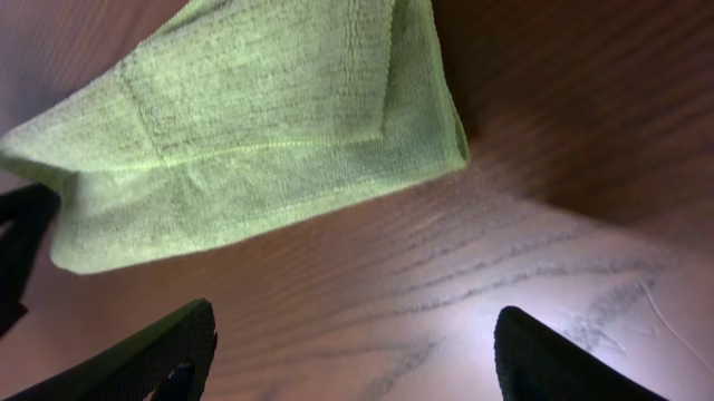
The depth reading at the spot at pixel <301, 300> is 7.5 inches.
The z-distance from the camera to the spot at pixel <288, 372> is 8.1 inches.
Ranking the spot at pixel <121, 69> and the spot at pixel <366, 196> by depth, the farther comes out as the spot at pixel <121, 69>.
